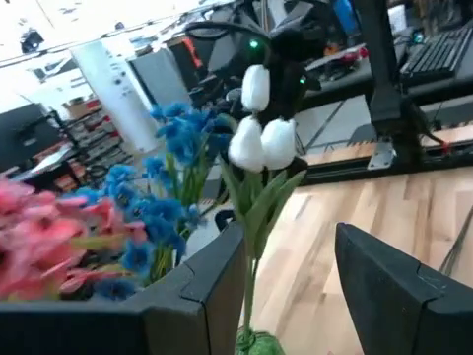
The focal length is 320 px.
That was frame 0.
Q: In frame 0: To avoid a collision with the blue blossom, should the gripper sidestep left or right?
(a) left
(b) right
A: (b) right
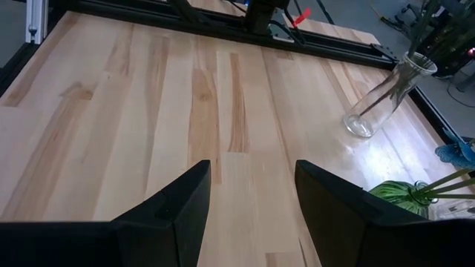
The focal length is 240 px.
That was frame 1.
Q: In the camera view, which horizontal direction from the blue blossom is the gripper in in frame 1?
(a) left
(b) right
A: (a) left
